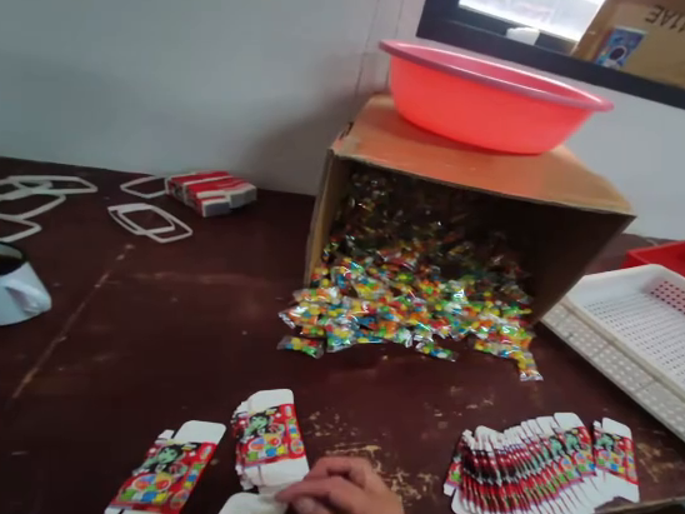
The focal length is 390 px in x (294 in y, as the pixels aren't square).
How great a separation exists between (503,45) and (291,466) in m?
1.034

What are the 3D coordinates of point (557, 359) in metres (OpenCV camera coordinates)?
(0.359, 0.225, 0.572)

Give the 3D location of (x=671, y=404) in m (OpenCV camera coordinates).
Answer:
(0.481, 0.284, 0.457)

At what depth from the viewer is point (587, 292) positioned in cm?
75.0

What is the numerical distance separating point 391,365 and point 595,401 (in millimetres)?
325

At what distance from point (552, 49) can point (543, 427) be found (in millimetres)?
941

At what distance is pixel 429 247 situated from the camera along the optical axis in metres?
0.740

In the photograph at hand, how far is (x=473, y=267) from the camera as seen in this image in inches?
27.90

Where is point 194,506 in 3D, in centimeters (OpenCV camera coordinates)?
(-13.3, 30.6, 35.4)

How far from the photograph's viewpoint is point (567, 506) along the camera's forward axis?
1.129 ft

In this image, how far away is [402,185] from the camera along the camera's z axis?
0.869 meters

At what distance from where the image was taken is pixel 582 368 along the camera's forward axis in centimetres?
56.1

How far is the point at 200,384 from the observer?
0.488 metres

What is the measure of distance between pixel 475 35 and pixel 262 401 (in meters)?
0.956

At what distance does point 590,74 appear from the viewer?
84.5 centimetres

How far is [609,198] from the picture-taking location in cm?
50.6
